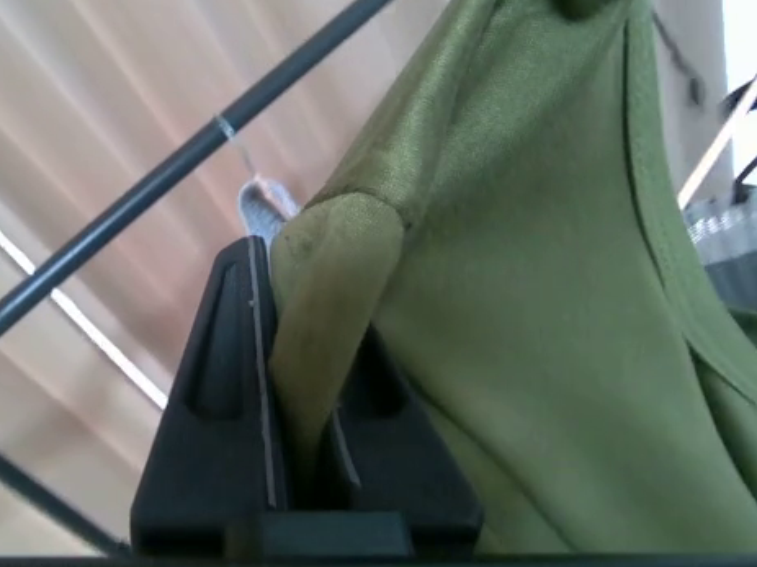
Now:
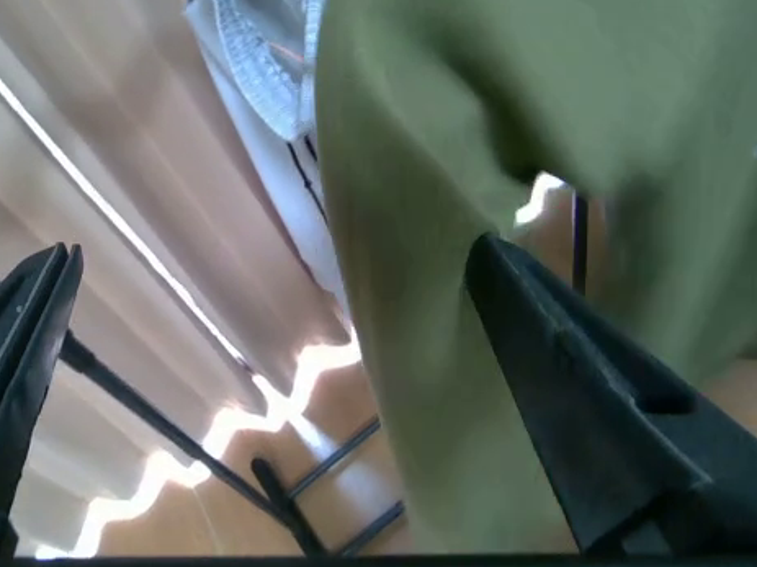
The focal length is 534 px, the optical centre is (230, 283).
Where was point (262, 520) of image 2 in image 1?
out of view
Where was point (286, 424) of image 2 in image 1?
out of view
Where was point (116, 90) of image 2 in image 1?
[176, 306]
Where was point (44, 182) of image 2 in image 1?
[113, 392]
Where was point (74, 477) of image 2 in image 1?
out of view
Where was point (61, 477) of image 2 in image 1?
out of view
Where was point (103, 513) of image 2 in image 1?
out of view
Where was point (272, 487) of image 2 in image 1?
out of view
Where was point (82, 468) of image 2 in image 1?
out of view
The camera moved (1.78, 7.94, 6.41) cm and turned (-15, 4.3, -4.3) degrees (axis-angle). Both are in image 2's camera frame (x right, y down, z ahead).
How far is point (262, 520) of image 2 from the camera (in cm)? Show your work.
Match in image 1: out of view, so can't triangulate
Depth by eye ≈ 139.8 cm
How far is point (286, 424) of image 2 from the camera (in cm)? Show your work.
Match in image 1: out of view, so can't triangulate
Depth by eye ≈ 146.5 cm
